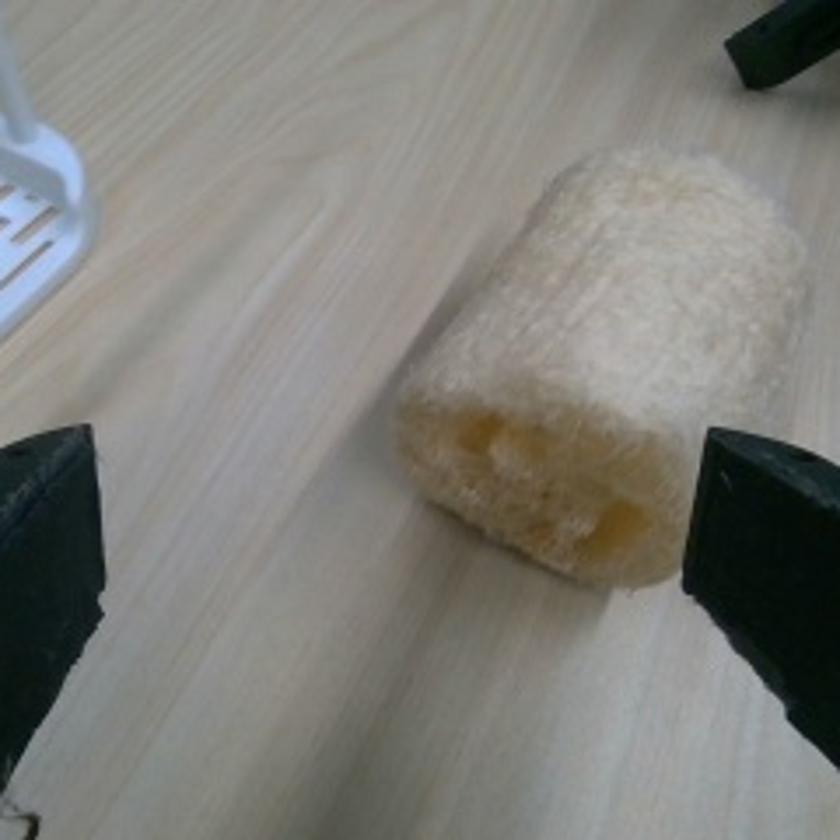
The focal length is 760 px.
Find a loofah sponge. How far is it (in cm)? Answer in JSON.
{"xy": [614, 348], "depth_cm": 12.5}
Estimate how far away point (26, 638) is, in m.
0.075
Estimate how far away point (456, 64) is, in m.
0.268
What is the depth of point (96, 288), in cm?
20.8
